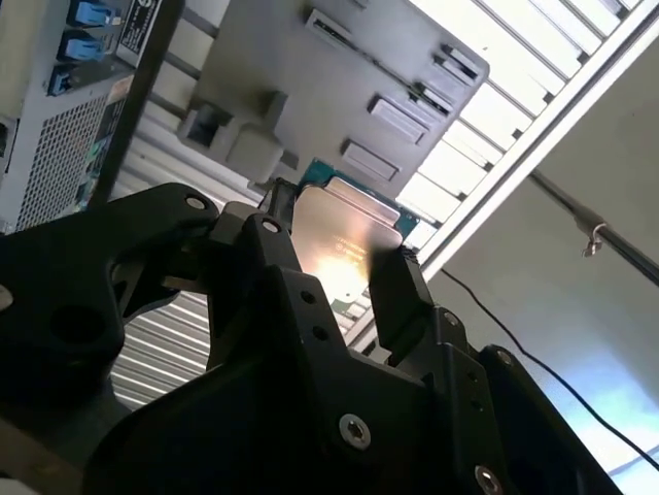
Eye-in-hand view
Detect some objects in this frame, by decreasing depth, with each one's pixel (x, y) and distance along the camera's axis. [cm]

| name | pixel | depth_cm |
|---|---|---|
| black metal rod | [587, 220] | 56.8 |
| black metal rod | [148, 67] | 34.2 |
| metal server chassis | [46, 140] | 25.3 |
| metal server chassis | [282, 402] | 7.0 |

